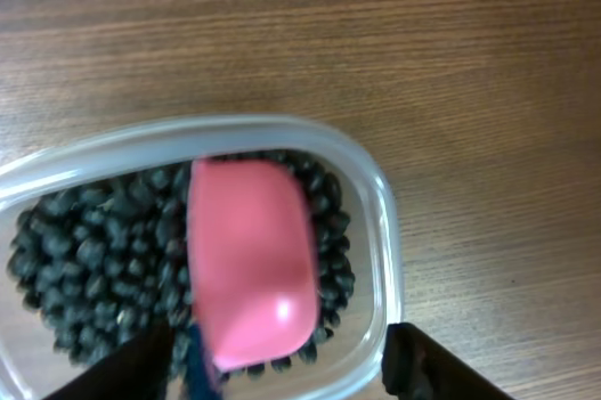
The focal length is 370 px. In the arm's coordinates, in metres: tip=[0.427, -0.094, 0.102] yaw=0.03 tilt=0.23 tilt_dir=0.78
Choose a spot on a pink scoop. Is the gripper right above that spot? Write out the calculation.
Pink scoop: at (250, 234)
Spot straight below the gripper: (270, 292)
Offset right in the image ≈ -0.005 m
Offset up in the image ≈ 0.017 m
Image right, in the arm's axes = (cos(yaw), sin(yaw)) = (cos(0.03), sin(0.03)) = (1.000, 0.030)
Image up, in the arm's axes = (-sin(yaw), cos(yaw)) = (-0.030, 1.000)
Move = offset right × image right + offset up × image up = -0.005 × (1.000, 0.030) + 0.017 × (-0.030, 1.000) = (-0.006, 0.017) m
New position = tip + move = (0.427, -0.094) + (-0.006, 0.017) = (0.421, -0.077) m
Length of the move = √((-0.006)² + 0.017²) = 0.018 m
Lined up (within 0.02 m)? 0.018 < 0.02, so yes
